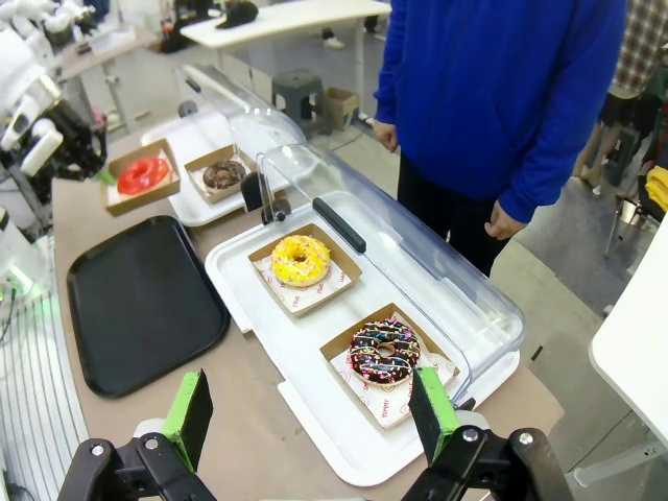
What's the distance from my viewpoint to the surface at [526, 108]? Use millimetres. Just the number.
500
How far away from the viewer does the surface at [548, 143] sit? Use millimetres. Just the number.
507
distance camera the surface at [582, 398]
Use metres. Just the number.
1.232
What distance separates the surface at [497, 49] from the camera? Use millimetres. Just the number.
459
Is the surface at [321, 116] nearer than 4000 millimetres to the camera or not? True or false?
true
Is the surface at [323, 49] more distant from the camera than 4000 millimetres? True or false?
false
